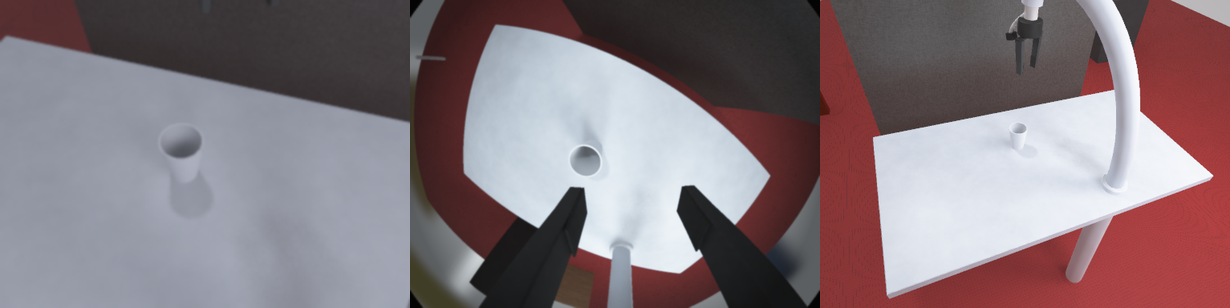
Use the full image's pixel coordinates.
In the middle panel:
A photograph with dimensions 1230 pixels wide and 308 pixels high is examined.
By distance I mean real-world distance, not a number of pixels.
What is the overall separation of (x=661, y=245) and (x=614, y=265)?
0.194 metres

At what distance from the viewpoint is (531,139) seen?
381 mm

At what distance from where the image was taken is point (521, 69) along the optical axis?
1.050 feet

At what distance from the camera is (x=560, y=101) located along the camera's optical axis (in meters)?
0.347

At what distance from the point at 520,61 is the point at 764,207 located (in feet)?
8.879

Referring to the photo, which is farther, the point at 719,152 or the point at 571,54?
the point at 719,152

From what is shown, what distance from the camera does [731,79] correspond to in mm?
498

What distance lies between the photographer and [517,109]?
356mm

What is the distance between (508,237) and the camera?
1.072m

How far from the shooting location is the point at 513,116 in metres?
0.363

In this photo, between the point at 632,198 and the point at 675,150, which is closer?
the point at 675,150

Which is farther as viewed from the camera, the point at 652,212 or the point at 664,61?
the point at 664,61

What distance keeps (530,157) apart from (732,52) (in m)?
0.749

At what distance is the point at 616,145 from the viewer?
1.228 ft

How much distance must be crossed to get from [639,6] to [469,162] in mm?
900

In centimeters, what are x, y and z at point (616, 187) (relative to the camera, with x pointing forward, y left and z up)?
(41.1, -0.3, -9.0)

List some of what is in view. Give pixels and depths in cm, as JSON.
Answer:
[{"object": "cup", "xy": [586, 159], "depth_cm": 36.6}]

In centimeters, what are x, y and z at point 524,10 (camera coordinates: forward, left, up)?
(78.6, 83.6, 132.9)
